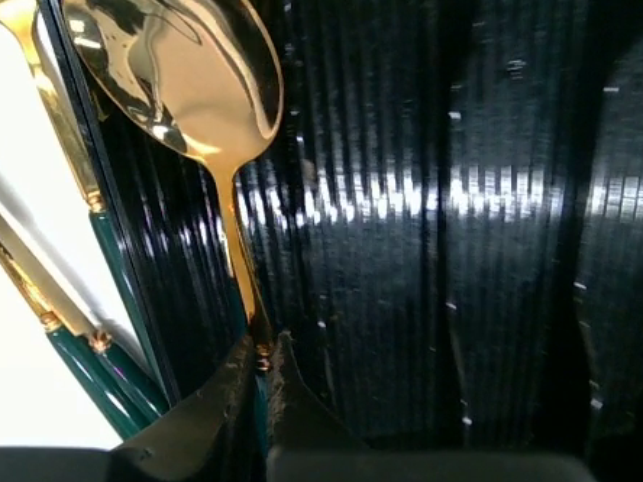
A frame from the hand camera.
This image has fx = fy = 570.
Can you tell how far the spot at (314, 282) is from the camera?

roughly 18.8 centimeters

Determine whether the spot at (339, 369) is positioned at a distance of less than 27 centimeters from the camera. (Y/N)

Y

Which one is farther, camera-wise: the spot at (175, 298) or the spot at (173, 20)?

the spot at (175, 298)

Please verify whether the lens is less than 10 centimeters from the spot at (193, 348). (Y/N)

N

